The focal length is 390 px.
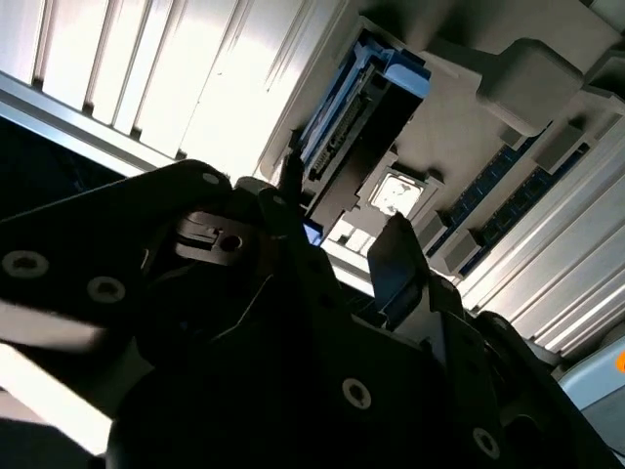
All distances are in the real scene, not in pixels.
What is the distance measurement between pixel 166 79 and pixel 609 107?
31.7 cm

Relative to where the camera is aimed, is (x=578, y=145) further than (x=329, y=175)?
Yes

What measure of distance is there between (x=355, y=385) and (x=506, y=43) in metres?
0.283

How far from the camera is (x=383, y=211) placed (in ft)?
1.047

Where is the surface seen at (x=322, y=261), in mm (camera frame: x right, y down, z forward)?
(3, 7, 95)

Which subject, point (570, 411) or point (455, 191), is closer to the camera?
point (570, 411)

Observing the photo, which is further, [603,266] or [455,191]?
[603,266]

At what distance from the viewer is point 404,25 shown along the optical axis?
26.2cm

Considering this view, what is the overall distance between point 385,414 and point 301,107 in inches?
10.38

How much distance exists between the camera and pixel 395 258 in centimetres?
13.9

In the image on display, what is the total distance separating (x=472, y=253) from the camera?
0.323m

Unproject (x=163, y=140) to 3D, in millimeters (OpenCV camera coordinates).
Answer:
(-122, -76, 317)

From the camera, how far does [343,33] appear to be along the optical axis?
0.268 meters

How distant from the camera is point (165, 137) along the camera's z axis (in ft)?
1.035

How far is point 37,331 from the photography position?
0.059m

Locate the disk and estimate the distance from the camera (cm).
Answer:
(348, 137), 15.3 cm

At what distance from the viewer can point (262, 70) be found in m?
0.287

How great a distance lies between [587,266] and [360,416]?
389 millimetres
